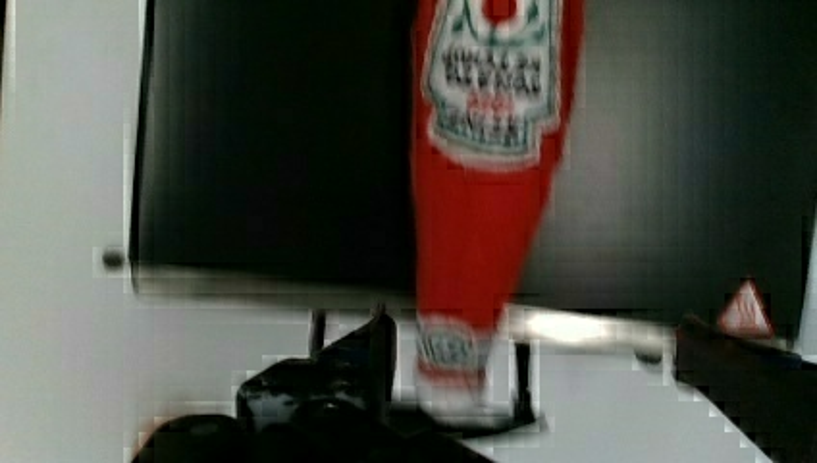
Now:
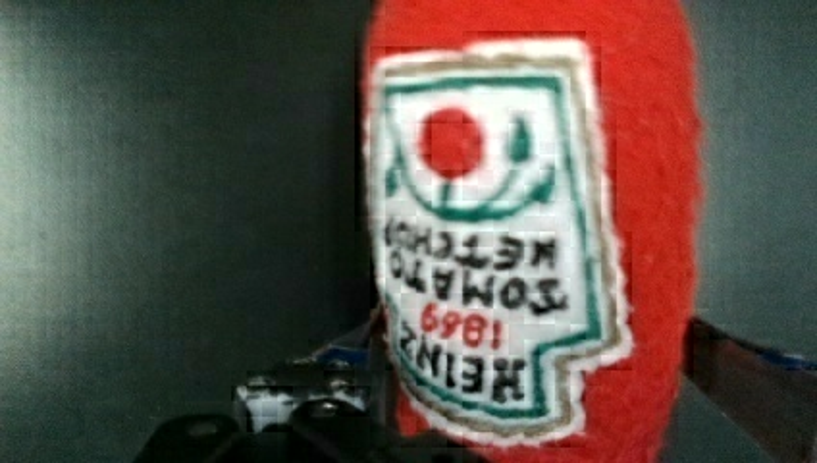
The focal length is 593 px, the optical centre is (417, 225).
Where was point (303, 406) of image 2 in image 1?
on the gripper
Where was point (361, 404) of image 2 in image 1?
on the gripper
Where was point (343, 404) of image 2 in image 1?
on the gripper
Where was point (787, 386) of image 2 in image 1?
on the gripper
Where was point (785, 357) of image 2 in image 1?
on the gripper
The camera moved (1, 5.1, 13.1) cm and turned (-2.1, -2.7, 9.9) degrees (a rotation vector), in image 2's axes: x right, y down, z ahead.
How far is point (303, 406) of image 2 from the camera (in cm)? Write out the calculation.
Same point in image 1: it moves with the camera, so can't triangulate
Estimated depth: about 10.4 cm
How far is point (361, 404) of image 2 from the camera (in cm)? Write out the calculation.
Same point in image 1: it moves with the camera, so can't triangulate
Estimated depth: about 10.7 cm
